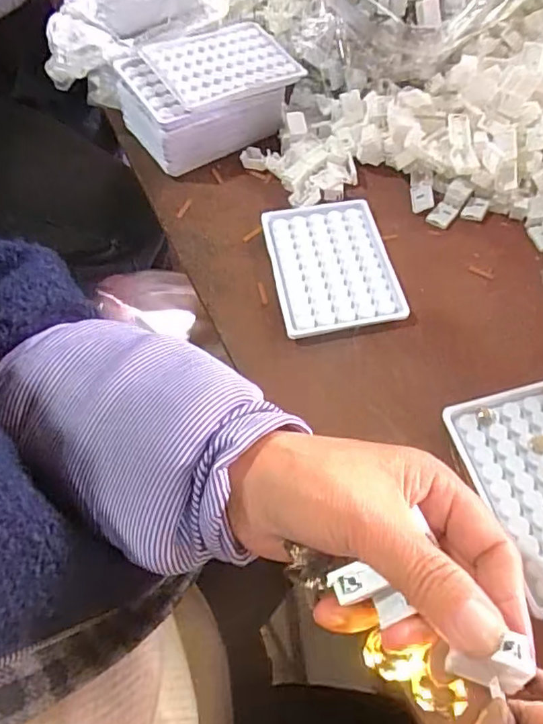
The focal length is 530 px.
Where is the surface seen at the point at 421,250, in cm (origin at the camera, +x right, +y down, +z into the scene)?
(13.0, -9.7, 44.7)

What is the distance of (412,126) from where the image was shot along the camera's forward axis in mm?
464

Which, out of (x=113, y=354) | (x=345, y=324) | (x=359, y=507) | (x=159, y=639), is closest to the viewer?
(x=359, y=507)

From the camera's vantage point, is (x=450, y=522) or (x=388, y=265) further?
(x=388, y=265)

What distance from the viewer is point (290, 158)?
498mm

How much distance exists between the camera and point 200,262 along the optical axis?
45.4cm

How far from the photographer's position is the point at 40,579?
23.5 centimetres

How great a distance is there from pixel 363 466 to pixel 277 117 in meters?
0.40

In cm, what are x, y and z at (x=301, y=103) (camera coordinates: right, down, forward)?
(3.2, -27.5, 54.6)

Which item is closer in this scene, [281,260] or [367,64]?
[281,260]

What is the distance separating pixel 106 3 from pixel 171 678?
2.030 ft

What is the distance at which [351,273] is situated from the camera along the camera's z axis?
429 millimetres

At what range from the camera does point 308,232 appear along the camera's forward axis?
457mm

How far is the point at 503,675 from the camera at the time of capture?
19.5 centimetres

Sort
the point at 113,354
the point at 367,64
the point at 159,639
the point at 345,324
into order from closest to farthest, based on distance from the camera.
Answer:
the point at 113,354 < the point at 159,639 < the point at 345,324 < the point at 367,64

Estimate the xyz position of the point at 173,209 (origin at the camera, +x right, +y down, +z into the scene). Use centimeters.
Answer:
(-8.8, -14.0, 48.6)

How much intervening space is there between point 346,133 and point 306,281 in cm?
17.8

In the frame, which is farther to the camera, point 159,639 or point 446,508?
point 159,639

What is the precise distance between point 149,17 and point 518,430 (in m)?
0.54

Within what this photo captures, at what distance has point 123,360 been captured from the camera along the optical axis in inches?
11.34

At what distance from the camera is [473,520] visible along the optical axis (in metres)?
0.23

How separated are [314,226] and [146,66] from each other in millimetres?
218

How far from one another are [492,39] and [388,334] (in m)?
0.38
